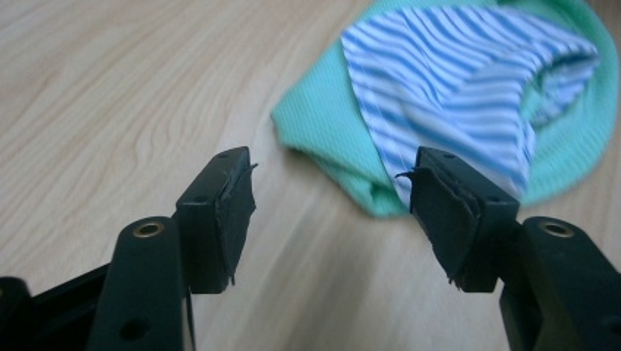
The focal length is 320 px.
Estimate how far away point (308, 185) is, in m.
0.142
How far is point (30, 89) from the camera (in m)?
0.166
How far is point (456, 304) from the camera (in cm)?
12.0
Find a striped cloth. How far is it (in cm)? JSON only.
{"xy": [447, 63], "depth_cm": 16.2}
